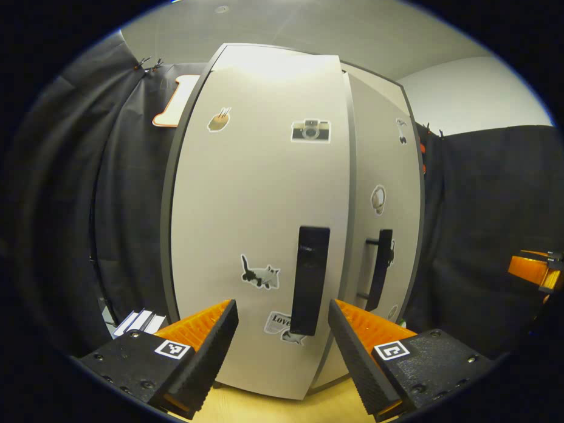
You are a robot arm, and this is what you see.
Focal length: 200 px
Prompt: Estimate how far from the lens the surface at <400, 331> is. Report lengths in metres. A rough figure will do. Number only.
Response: 0.07

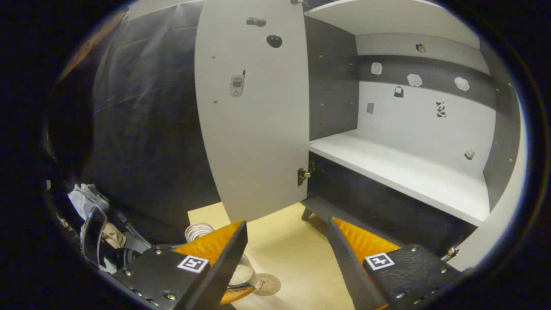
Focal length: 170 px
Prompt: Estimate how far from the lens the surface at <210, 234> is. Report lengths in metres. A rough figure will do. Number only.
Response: 0.11

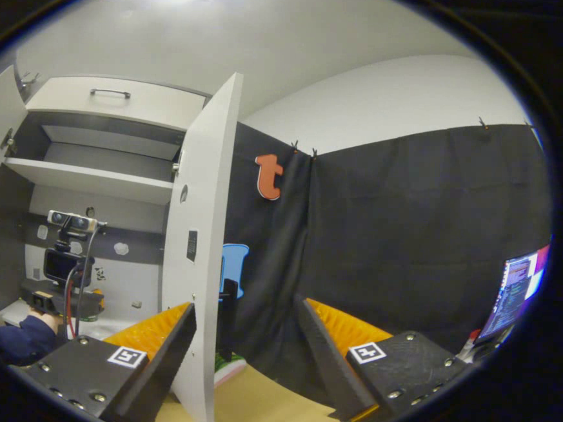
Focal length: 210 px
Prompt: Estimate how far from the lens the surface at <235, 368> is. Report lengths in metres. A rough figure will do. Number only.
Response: 0.54

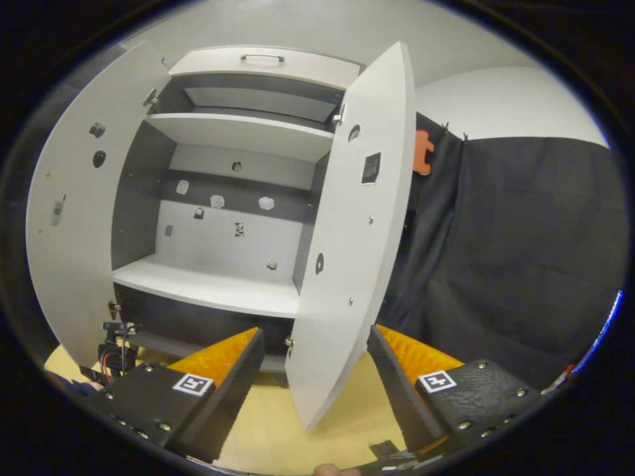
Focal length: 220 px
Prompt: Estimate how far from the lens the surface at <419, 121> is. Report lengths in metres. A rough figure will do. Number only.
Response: 0.80

